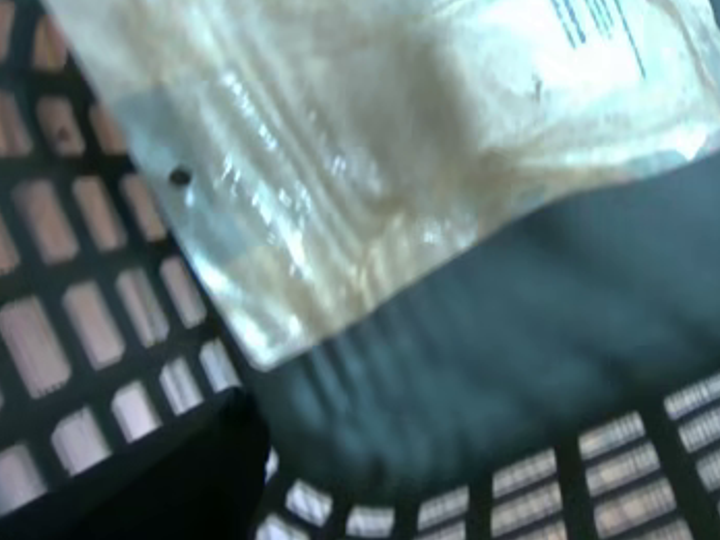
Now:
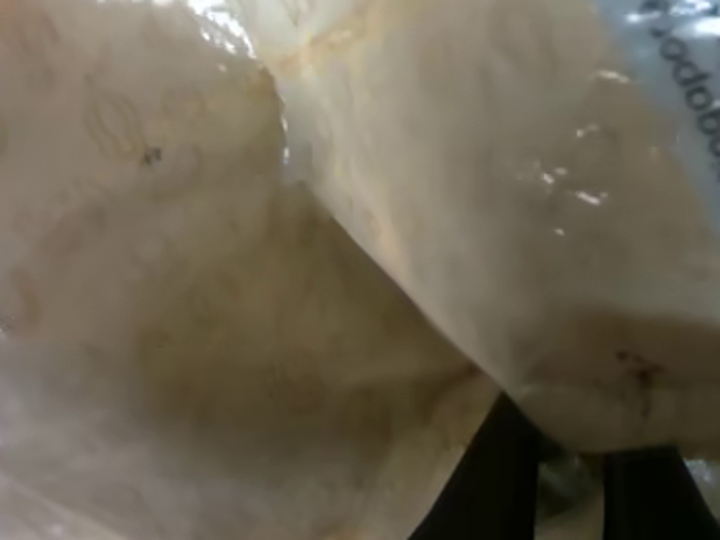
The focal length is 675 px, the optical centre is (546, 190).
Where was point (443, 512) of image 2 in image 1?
on the gripper
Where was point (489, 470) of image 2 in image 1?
on the gripper
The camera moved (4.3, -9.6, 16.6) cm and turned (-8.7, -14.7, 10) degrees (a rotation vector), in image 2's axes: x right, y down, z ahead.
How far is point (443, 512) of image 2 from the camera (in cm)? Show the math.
In image 1: it moves with the camera, so can't triangulate
Depth ≈ 6.2 cm
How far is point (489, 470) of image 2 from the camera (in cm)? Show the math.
In image 1: it moves with the camera, so can't triangulate
Depth ≈ 6.9 cm
